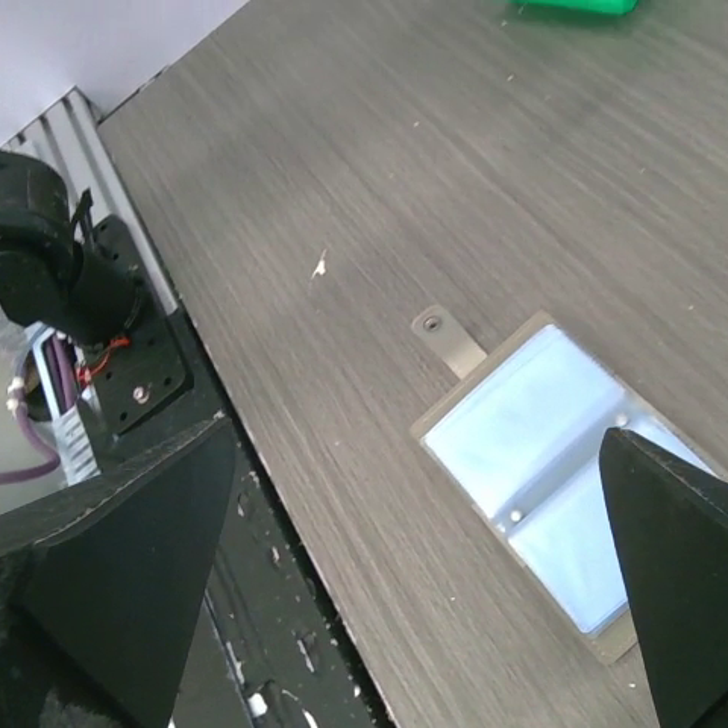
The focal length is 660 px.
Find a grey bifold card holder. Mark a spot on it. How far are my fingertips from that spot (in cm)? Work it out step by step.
Where the fingertips would meet: at (410, 440), depth ≈ 14.9 cm
Grey bifold card holder: at (511, 431), depth ≈ 34.7 cm
Forward = object depth - fingertip depth = 34.7 - 14.9 = 19.8 cm
Right of the fingertips ≈ 5.0 cm
Down from the fingertips ≈ 1.8 cm
Distance = √(forward² + right² + down²) = √(19.8² + 5.0² + 1.8²) = 20.5 cm
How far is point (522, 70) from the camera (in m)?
0.458
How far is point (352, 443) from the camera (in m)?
0.393
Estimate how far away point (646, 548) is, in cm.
11.8
